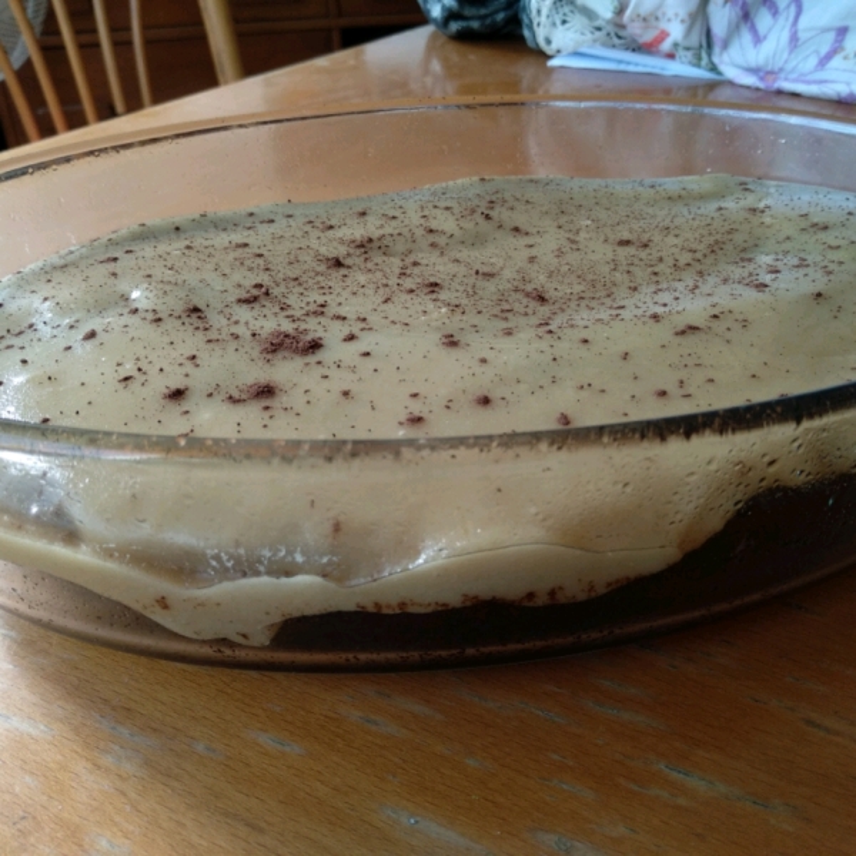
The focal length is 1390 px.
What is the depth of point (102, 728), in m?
0.322
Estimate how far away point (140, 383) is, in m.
0.381
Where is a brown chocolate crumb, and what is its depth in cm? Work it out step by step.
Pixel: (291, 343)
Opposite edges: (263, 343), (323, 344)
Span in pixels = √((323 - 263)² + (344 - 343)²) = 60 px
Physical span ≈ 1.7 cm
Distance = focal length × physical span / span in pixels = 1390 × 1.7 / 60 = 39.4 cm
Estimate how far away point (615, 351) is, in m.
0.381
